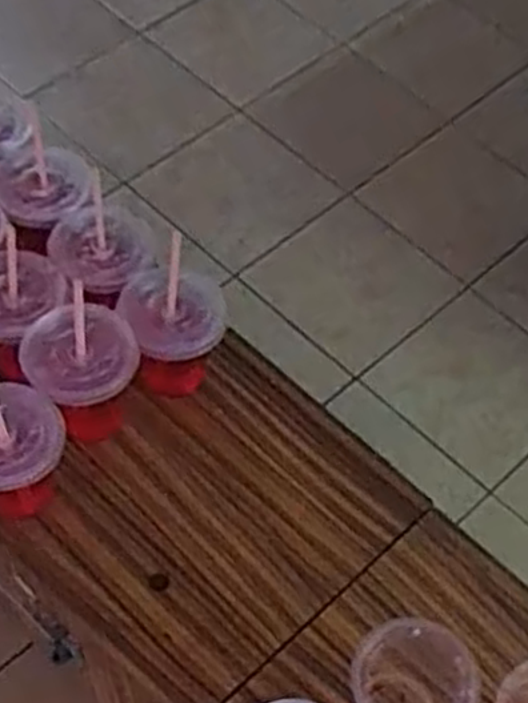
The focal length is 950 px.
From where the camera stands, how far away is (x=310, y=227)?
5.748ft

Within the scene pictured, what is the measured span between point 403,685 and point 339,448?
0.745ft

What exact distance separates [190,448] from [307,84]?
1215 millimetres

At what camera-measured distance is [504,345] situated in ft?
5.36

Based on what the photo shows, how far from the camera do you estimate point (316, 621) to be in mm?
744

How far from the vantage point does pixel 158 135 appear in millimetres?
1812

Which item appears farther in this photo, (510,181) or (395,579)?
(510,181)

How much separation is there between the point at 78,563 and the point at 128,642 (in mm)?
78

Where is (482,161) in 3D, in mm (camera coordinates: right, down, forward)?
(397, -336, 1817)

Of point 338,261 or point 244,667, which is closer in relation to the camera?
point 244,667

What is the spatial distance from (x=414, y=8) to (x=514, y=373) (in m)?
0.81

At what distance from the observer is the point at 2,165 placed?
883mm

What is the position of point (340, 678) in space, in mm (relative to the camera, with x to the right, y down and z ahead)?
(61, 259, 723)

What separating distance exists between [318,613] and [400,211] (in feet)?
3.75

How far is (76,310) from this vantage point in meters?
0.76

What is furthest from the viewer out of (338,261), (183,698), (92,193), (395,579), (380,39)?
(380,39)

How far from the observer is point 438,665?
0.69m

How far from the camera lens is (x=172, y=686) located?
71.3cm

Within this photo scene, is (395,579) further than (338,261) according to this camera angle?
No

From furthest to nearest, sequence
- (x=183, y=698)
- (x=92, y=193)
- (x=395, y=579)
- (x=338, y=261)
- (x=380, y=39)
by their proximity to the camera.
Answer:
(x=380, y=39)
(x=338, y=261)
(x=92, y=193)
(x=395, y=579)
(x=183, y=698)

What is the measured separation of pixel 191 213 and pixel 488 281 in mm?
529

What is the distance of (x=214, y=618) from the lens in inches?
29.31

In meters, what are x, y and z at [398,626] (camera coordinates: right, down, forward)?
(0.095, 0.194, 0.649)
